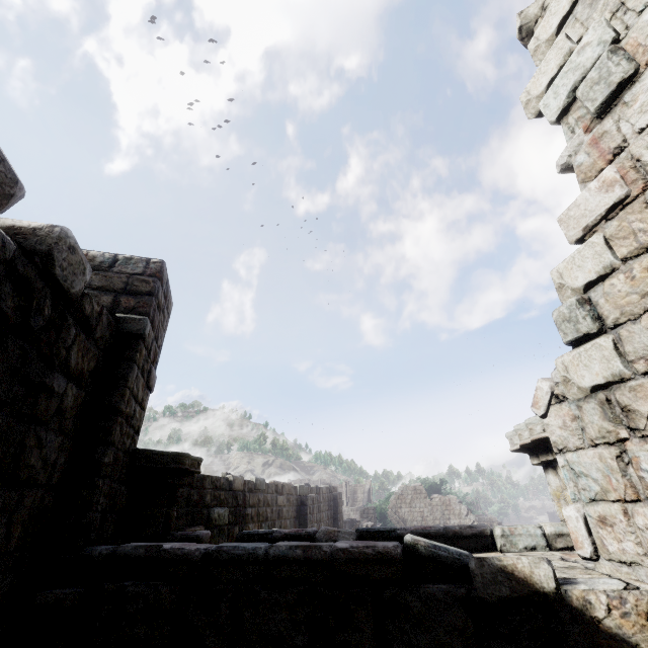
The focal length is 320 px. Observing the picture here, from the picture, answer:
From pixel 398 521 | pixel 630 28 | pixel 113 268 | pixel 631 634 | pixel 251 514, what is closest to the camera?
pixel 631 634

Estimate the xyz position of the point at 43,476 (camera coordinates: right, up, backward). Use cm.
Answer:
(-253, -137, -291)

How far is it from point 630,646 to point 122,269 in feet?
20.5

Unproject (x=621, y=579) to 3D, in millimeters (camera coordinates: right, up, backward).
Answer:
(2239, -1926, -2441)

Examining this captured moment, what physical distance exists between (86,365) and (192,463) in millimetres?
2785

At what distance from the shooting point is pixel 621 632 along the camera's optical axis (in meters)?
2.16

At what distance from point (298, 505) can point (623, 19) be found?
1540 cm

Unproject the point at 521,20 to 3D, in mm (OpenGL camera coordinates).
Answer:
(2236, 3426, -3660)

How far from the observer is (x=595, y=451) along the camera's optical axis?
2.77m

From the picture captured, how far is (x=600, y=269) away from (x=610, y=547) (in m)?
2.27

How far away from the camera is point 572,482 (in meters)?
2.98

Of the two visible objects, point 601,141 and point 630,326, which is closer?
point 630,326

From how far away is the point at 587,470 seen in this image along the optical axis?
2.84 metres

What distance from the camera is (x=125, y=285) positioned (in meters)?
4.57

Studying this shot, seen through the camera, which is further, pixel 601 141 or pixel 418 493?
pixel 418 493

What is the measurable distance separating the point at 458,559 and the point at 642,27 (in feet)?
14.5

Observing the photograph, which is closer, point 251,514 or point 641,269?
point 641,269

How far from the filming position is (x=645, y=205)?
245 cm

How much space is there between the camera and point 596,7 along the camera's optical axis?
9.47ft

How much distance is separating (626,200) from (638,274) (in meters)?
0.62

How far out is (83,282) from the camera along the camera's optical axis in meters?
3.09

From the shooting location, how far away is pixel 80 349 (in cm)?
329

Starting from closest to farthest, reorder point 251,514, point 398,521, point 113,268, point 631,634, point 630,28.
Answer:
point 631,634 < point 630,28 < point 113,268 < point 251,514 < point 398,521
